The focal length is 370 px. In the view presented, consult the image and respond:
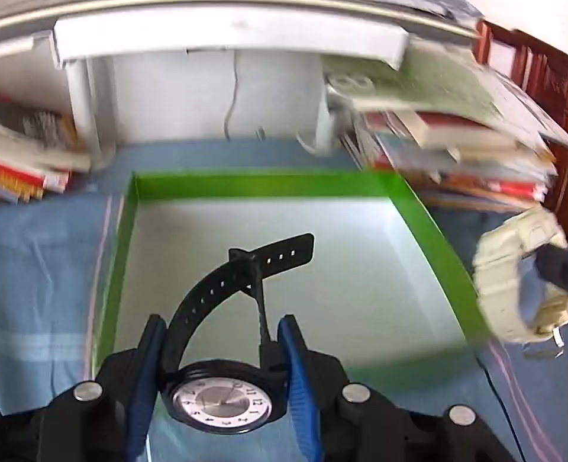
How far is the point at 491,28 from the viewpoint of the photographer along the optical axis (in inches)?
20.94

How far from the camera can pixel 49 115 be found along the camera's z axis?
420mm

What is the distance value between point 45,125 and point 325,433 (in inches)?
19.38

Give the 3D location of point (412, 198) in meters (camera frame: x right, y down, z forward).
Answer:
(0.130, -0.032, 0.349)

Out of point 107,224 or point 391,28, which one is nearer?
point 391,28

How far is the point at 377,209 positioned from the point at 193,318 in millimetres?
307

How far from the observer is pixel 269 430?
23.2 cm

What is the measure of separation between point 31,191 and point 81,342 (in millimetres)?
223

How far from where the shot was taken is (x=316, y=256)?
0.36m

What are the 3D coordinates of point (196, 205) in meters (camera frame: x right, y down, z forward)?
(-0.085, -0.025, 0.347)

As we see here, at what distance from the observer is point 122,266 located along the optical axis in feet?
0.85

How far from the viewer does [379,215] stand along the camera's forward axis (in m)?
0.40

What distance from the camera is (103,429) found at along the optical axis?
0.06 m

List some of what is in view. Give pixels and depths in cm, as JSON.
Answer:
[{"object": "black watch", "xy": [220, 404], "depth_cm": 9.5}, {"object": "open green box", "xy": [262, 185], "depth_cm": 34.6}]

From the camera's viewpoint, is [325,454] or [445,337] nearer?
[325,454]

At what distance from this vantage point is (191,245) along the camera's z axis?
350 millimetres

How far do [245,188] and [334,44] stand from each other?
0.16 m

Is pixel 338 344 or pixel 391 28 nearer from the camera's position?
pixel 391 28
